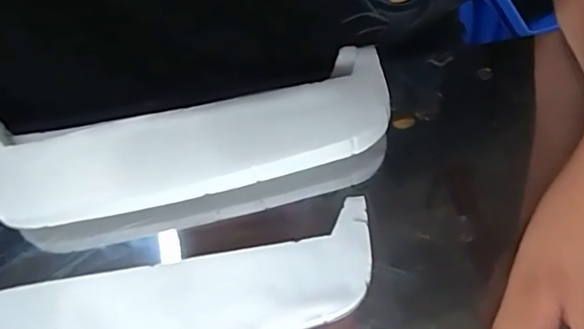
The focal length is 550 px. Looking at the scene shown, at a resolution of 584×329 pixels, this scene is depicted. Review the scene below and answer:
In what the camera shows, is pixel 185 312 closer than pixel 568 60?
Yes

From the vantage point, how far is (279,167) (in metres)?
0.266

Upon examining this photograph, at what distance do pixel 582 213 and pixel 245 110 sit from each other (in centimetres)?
15.7

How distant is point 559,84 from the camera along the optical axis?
1.023ft

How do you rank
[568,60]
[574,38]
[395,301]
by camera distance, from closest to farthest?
[395,301]
[574,38]
[568,60]

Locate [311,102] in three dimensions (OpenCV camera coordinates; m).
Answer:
(0.010, -0.030, 0.268)

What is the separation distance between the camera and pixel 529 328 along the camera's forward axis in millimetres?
202

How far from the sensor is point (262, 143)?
0.860 ft

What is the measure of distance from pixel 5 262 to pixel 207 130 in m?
0.109

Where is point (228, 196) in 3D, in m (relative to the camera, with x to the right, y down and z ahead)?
(-0.030, 0.015, 0.273)

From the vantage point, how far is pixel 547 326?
201mm

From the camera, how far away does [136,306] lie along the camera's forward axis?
0.254 metres

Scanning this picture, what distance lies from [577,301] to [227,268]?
14.6 cm

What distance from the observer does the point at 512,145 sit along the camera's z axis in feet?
1.159

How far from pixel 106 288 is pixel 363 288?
4.46 inches

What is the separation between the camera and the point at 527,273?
20.8 centimetres

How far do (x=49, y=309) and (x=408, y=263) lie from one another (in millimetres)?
160

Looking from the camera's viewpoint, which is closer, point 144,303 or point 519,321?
point 519,321

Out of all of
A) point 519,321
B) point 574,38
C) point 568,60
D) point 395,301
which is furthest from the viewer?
point 568,60

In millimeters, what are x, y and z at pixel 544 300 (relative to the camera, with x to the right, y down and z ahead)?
(95, 51, 198)

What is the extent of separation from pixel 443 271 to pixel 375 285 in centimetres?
3.3

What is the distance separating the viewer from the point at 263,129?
0.265m

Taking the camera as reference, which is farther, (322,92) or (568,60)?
(568,60)
